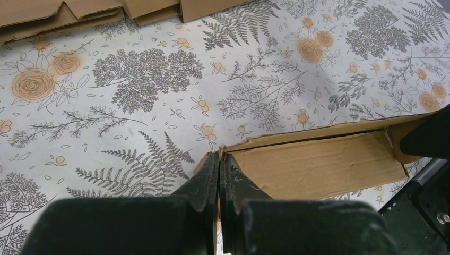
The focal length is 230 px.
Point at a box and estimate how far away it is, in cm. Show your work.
Location: (314, 164)
Edge pixels: (325, 127), (335, 194)
Size in pixels = √((335 − 325)² + (194 − 127)²) = 68 px
True size ≈ 5.6 cm
Depth = focal length × true size / size in pixels = 230 × 5.6 / 68 = 18.9 cm
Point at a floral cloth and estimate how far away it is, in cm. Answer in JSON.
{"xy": [128, 96], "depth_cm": 26.7}
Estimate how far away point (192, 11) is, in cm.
30.6
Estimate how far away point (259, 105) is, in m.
0.302
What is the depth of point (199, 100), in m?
0.285
